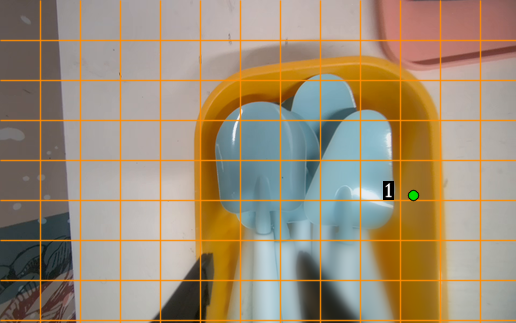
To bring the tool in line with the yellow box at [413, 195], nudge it right.
